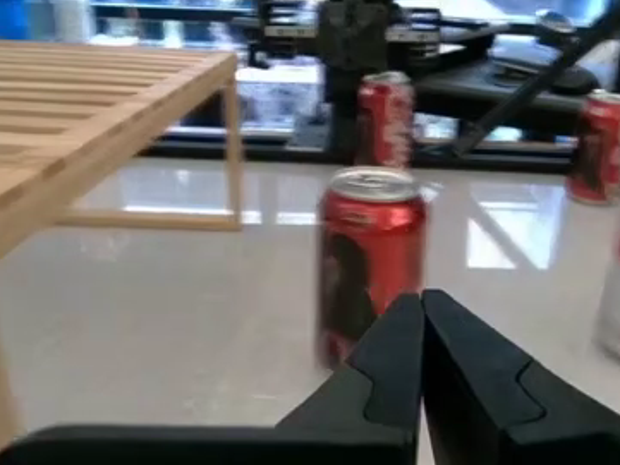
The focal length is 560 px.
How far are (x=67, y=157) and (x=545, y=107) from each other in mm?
853

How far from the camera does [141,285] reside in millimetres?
455

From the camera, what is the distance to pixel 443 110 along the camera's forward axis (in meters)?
1.004

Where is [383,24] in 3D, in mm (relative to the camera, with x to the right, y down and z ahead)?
(73, -203, 531)

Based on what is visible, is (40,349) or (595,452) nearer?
(595,452)

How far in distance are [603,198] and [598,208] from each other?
0.015 m

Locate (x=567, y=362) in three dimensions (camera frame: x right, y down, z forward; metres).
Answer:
(0.175, 0.089, 0.364)

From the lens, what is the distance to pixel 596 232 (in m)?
0.554

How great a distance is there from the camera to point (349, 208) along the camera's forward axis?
0.288 metres

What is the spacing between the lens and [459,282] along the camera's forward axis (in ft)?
1.510

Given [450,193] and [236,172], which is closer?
[236,172]

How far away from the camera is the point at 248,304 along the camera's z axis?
0.430 meters

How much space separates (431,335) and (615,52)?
0.740m

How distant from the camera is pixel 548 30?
5.952 ft

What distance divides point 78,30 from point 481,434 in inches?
90.50

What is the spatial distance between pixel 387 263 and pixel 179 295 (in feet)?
0.676

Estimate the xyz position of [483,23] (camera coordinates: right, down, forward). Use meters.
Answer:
(0.405, -0.488, 1.246)

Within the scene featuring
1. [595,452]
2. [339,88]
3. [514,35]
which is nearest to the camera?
[595,452]

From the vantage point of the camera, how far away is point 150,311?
0.422 meters

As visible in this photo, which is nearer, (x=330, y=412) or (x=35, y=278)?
(x=330, y=412)

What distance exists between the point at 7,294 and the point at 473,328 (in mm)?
438

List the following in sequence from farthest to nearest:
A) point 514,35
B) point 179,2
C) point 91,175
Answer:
point 179,2 > point 514,35 > point 91,175

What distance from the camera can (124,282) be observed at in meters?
0.458
